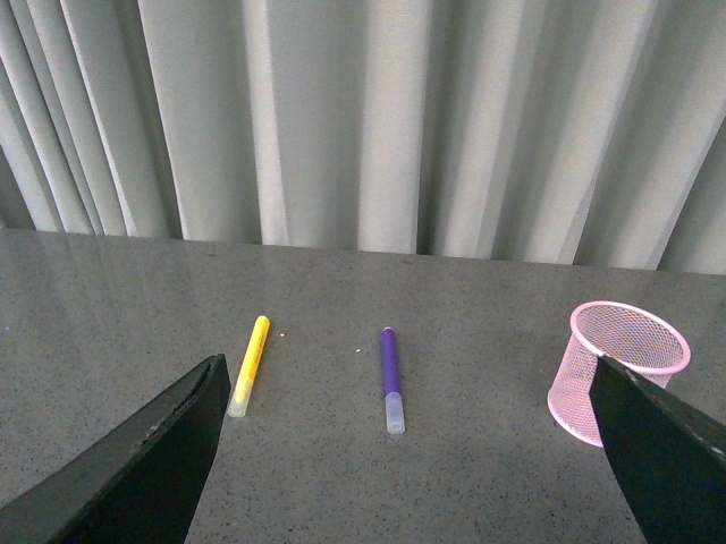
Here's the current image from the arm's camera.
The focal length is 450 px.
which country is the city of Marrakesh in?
Morocco
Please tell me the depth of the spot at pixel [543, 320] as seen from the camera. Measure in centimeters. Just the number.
54.8
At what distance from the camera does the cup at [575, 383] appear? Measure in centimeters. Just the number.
38.4
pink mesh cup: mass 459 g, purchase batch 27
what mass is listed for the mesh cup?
The listed mass is 459 g.
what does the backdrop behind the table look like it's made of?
It looks like pale grey fabric hanging in folds, like a curtain.
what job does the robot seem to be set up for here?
It looks like a pick-and-place setup, probably putting the markers into the mesh cup.
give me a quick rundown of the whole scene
A dark grey speckled surface holds a yellow marker on the left, a purple one in the middle and a pink mesh cup on the right. Light grey curtains hang behind it. Two dark gripper fingers reach in from the lower left and lower right.
